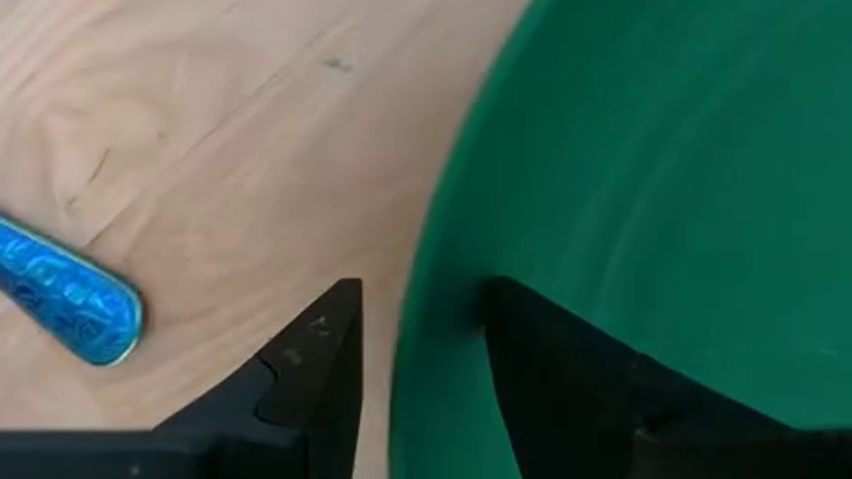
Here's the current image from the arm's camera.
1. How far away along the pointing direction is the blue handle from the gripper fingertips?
In the pointing direction, the distance still to close between the jaws and the blue handle is 17 mm.
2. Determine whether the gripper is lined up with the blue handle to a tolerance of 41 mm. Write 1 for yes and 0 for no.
0
